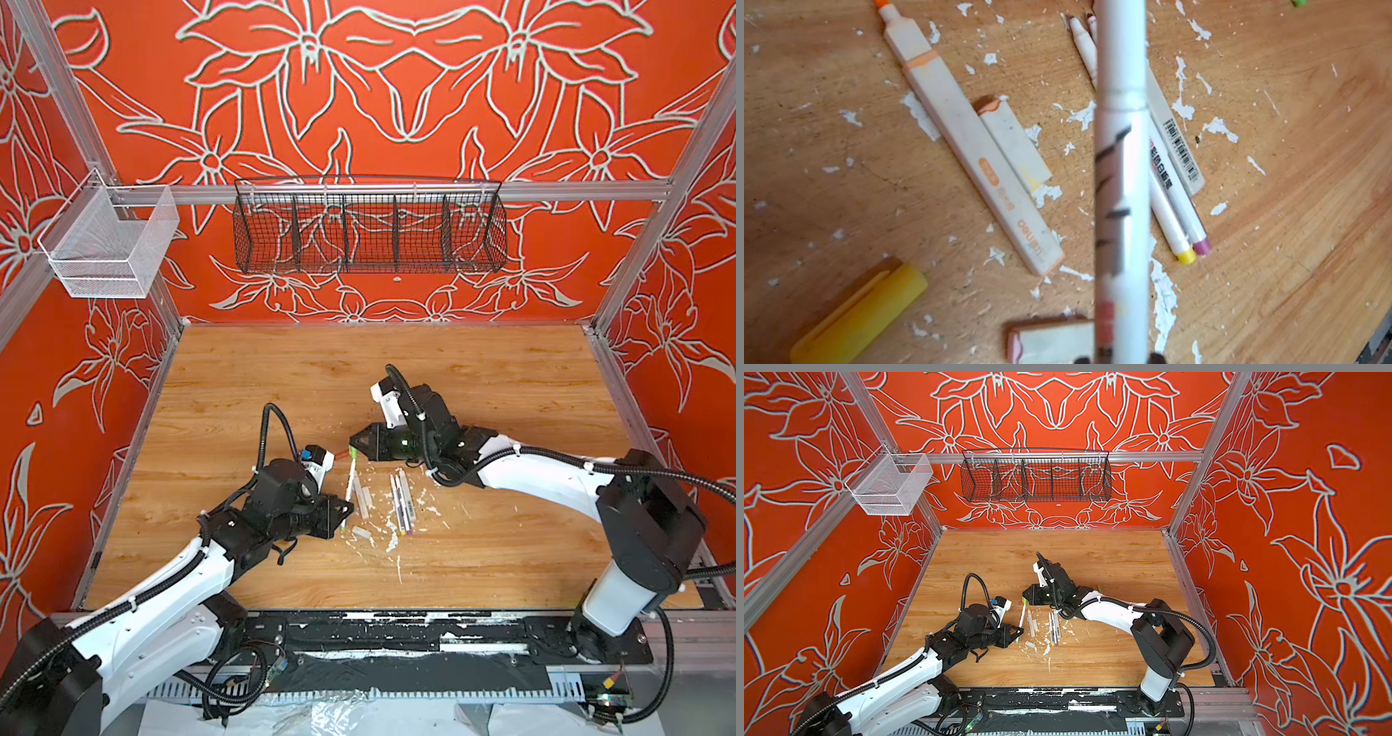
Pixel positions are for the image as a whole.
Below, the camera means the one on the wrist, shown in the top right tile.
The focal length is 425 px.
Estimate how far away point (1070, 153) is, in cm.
20.0
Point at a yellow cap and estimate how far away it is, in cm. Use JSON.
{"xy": [855, 330], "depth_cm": 13.3}
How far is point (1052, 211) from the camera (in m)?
0.189
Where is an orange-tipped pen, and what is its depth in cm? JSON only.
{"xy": [968, 139], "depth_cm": 16.4}
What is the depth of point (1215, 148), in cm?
25.8
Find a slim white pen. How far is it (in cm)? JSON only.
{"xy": [1122, 166], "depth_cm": 7.2}
